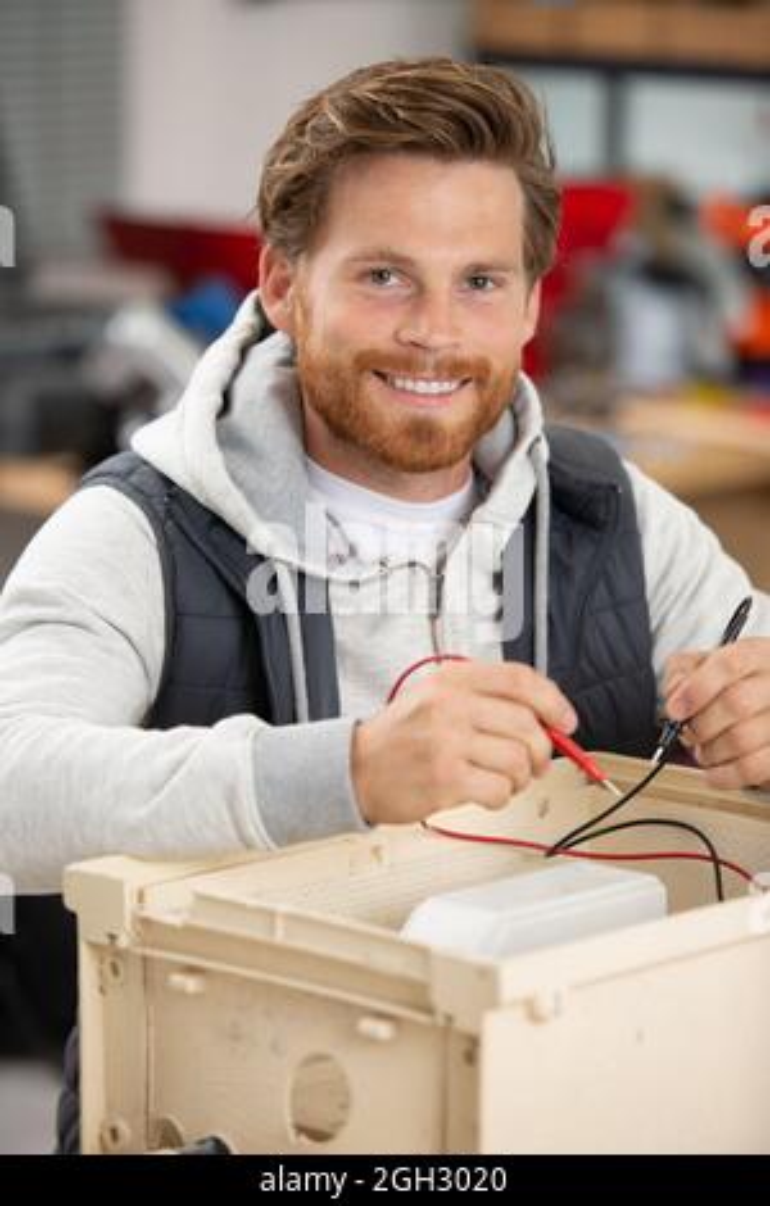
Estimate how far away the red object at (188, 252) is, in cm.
399.3
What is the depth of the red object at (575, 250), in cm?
413.3
